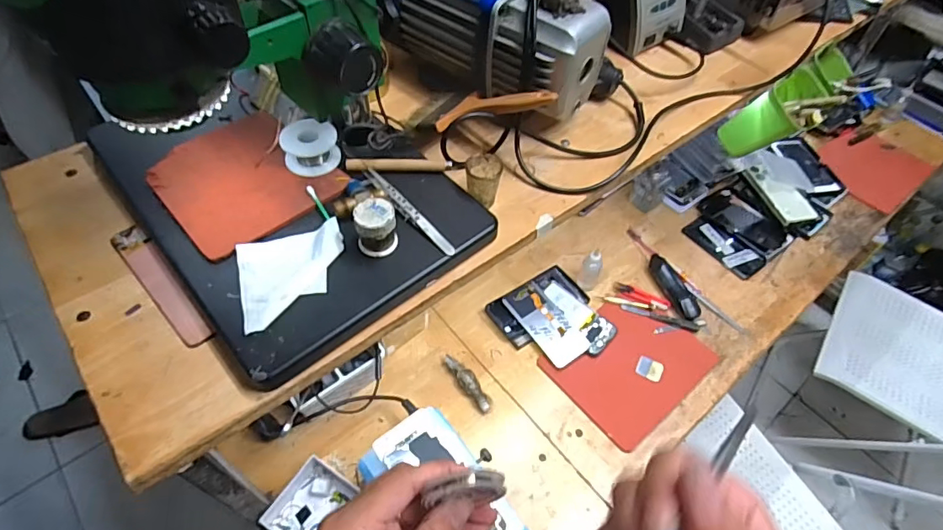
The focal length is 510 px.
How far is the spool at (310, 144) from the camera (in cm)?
50.4
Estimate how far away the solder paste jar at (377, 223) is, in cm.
44.7
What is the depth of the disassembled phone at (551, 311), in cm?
90.6
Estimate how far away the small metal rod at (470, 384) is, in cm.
83.6
